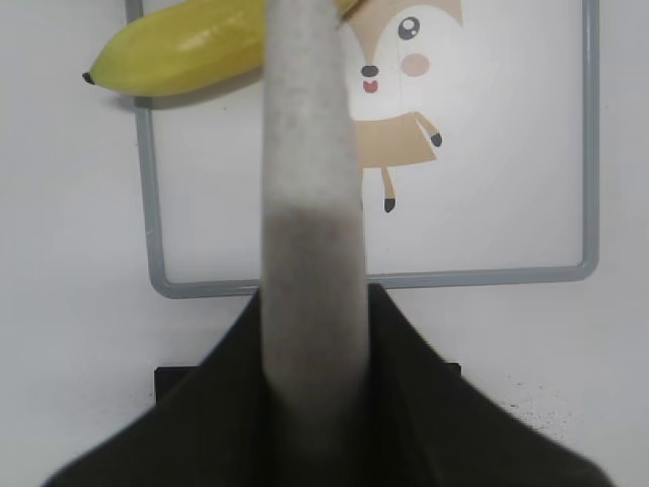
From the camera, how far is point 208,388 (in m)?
0.077

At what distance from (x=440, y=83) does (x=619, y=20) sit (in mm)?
87

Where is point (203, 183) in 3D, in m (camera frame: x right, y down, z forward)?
(-0.060, -0.020, 0.243)

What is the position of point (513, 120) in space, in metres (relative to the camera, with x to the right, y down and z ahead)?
(0.089, -0.050, 0.238)

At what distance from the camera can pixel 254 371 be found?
0.084 meters

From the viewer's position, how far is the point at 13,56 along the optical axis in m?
0.243

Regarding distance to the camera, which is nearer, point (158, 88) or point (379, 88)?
point (158, 88)

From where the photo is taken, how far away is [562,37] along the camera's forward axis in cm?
23.3

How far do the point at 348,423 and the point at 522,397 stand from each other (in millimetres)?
200

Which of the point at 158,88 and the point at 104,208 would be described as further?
the point at 104,208

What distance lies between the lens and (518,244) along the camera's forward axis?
0.802 ft

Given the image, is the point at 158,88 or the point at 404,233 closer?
the point at 158,88

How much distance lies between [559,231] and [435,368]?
0.189m

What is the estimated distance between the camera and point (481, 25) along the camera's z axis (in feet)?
0.764

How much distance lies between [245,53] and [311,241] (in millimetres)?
146

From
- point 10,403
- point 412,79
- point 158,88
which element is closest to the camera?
point 158,88

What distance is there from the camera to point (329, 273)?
9.0 centimetres

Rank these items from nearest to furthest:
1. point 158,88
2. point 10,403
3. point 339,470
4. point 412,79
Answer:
point 339,470
point 158,88
point 412,79
point 10,403

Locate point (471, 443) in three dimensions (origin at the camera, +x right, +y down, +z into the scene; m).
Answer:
(0.018, 0.027, 0.061)

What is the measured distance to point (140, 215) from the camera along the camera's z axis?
0.824 feet

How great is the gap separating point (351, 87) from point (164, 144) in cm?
9.4

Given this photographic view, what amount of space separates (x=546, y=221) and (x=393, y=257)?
7.5 cm

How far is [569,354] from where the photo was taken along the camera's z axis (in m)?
0.254
